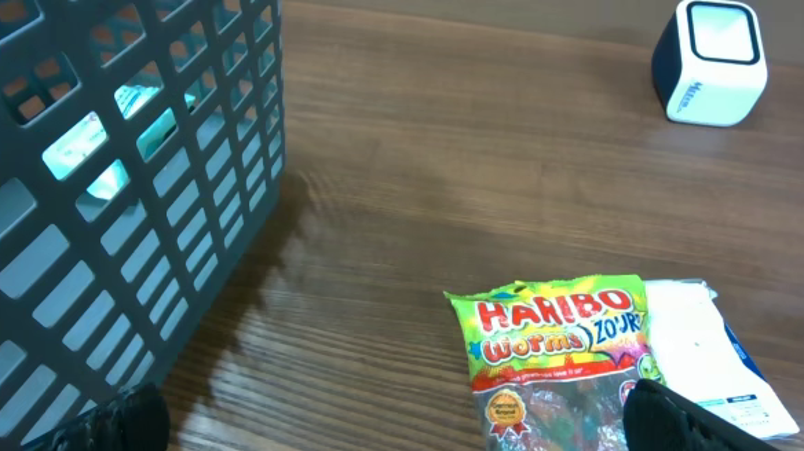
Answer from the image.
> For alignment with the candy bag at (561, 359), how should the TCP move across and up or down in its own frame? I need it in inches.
To center the candy bag at (561, 359) on the tool axis, the gripper moves 4.1 in right and 4.6 in down.
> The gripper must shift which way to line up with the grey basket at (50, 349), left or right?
Left, that's it.
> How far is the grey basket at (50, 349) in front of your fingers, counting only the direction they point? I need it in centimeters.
I'd say 6.5 cm.
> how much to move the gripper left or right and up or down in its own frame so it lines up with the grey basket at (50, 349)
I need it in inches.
The gripper should go 5.3 in left and 1.5 in down.
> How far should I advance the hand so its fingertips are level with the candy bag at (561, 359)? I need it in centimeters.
15.2 cm ahead.
